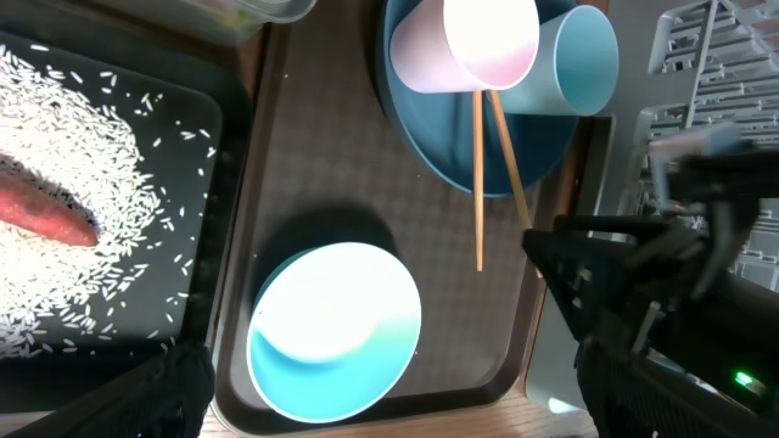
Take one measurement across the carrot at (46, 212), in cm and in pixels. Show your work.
Actual span: about 1.8 cm
Edge pixels: (38, 234), (51, 199)
Apparent span = sqrt((51 - 38)^2 + (234 - 199)^2) = 37 px
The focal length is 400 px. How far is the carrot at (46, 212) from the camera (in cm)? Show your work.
Distance from the camera = focal length * actual span / apparent span = 400 * 1.8 / 37 = 19.5 cm
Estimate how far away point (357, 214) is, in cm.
30.0
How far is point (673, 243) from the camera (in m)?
0.22
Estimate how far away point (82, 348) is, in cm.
22.3
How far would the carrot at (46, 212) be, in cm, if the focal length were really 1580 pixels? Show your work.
Distance from the camera = focal length * actual span / apparent span = 1580 * 1.8 / 37 = 76.9 cm
